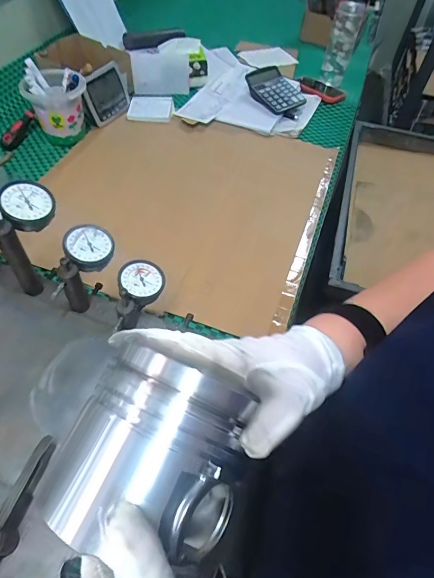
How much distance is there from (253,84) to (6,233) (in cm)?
99.5

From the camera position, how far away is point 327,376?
24.5cm

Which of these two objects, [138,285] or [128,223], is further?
[128,223]

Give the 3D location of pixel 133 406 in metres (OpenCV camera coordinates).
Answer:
(-0.043, 0.061, 0.191)

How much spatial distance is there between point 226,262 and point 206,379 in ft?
3.195

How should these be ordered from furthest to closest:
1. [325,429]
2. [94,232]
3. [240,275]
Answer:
[240,275], [94,232], [325,429]

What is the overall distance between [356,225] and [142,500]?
1.071m

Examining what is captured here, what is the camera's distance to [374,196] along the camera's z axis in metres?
1.236

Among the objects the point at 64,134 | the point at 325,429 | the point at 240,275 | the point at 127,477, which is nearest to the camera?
the point at 127,477

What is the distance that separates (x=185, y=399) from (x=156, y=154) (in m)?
0.952

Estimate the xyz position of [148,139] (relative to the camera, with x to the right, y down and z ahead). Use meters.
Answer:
(-0.187, -0.412, 1.006)

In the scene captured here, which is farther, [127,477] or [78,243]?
[78,243]

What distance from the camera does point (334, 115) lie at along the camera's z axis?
1.230 metres

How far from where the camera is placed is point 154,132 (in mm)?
1007

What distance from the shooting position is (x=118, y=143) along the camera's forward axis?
39.67 inches

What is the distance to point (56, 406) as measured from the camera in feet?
1.236

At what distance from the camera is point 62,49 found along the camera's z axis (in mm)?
1032

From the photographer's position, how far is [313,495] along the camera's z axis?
0.231 metres

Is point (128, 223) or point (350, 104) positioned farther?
point (350, 104)

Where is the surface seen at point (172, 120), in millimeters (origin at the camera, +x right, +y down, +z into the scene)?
(-123, -462, 1004)

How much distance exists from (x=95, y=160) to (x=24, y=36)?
18.16 inches

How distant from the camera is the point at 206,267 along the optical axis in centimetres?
118.6

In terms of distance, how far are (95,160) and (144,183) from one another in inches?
5.71
